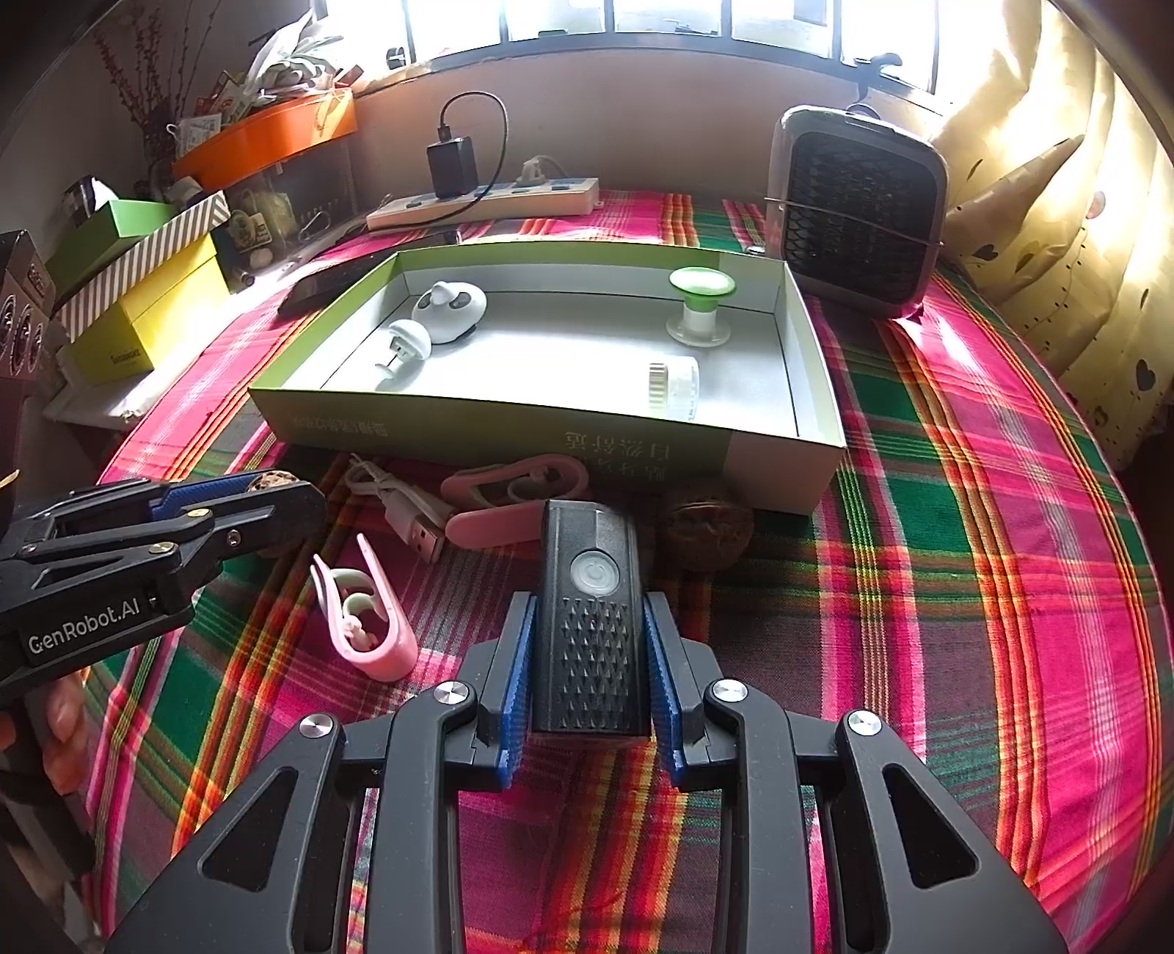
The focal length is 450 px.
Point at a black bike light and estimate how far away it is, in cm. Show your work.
Pixel: (593, 624)
Opposite edges: (536, 618), (643, 621)
Size in pixels = sqrt((643 - 536)^2 + (621 - 618)^2) = 107 px
Physical size: about 2.6 cm
Distance from the camera = focal length * physical size / size in pixels = 450 * 2.6 / 107 = 10.9 cm
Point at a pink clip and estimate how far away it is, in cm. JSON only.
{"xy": [514, 496], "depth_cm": 14.2}
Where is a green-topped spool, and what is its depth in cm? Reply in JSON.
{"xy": [699, 305], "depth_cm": 19.8}
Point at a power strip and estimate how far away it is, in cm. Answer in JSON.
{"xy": [485, 206], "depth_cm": 37.8}
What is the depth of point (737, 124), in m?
0.38
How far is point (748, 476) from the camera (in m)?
0.13
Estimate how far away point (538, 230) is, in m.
0.35
